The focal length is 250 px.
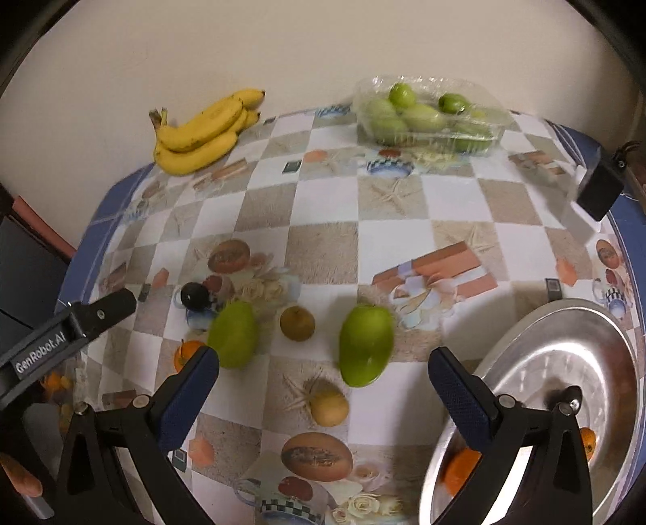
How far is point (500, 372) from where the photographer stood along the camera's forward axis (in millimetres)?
127

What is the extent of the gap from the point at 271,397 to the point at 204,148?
0.353m

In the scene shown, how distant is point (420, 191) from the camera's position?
0.714 ft

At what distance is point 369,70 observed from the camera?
0.273 m

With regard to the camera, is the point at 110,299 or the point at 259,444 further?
the point at 259,444

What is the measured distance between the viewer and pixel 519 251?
169 mm

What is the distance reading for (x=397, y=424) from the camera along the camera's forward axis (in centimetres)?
14.2

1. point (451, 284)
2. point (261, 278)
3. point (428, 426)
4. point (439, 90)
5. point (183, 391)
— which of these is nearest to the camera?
point (183, 391)

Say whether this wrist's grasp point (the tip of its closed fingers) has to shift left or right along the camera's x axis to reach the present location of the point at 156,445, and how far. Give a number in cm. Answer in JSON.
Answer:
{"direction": "left", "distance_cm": 4.6}

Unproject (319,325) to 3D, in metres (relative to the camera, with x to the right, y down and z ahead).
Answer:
(-0.002, 0.037, 0.187)

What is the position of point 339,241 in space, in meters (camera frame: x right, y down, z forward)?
(0.015, -0.031, 0.214)

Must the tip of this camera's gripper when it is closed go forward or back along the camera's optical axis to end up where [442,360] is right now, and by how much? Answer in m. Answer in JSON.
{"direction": "back", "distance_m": 0.039}

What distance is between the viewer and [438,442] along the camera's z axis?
106 mm

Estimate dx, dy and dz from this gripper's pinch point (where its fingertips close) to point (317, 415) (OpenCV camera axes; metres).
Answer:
(-0.004, 0.051, 0.012)

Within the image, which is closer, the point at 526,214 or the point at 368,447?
the point at 368,447

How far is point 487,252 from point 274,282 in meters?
0.188

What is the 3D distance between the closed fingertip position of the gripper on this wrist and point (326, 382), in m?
0.054

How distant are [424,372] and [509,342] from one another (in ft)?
0.206

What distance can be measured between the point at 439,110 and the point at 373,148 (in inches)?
5.08

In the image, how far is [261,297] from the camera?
20.9cm

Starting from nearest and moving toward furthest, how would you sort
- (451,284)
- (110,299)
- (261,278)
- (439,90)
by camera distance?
(110,299) < (451,284) < (261,278) < (439,90)

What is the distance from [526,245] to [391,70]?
31.1 centimetres

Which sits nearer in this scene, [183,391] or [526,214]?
[183,391]

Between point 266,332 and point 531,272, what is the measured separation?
0.236 m

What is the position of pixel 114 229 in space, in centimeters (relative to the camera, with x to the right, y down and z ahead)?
(-40.5, -9.4, 35.2)

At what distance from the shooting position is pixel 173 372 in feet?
0.645

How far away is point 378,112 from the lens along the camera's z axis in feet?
0.742
